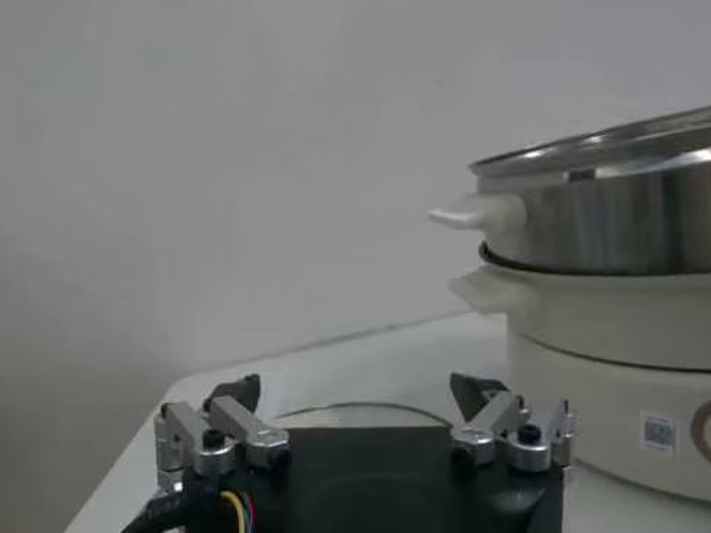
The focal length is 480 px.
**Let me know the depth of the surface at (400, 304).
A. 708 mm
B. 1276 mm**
A

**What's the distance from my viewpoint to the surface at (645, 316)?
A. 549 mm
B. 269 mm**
B

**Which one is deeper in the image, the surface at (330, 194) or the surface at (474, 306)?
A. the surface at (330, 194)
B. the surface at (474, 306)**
A

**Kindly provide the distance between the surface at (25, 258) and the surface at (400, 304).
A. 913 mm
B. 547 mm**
B

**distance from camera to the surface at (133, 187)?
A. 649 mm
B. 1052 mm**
A

